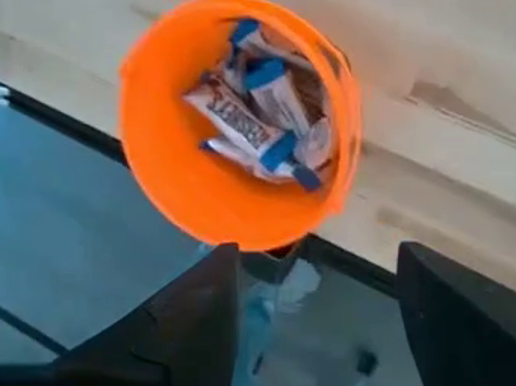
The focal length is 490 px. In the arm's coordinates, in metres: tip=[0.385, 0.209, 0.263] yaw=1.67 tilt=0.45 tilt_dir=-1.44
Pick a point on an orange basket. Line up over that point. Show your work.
Orange basket: pixel (229, 208)
Going straight down, the gripper lands at: (467, 77)
Error right in the picture: about -0.135 m
Error up in the picture: about -0.086 m
Picture right, in the arm's axes = (cos(yaw), sin(yaw)) = (cos(1.67), sin(1.67)) = (-0.099, 0.995)
Picture up, in the arm's axes = (-sin(yaw), cos(yaw)) = (-0.995, -0.099)
Move = error right * picture right + error up * picture up = -0.135 * (-0.099, 0.995) + (-0.086) * (-0.995, -0.099) = (0.099, -0.126) m
Goal = tip + move = (0.385, 0.209) + (0.099, -0.126) = (0.484, 0.083) m
Distance to move = sqrt(0.099^2 + (-0.126)^2) = 0.160 m
Lined up to begin with (within 0.02 m)? 0.160 >= 0.02, so no
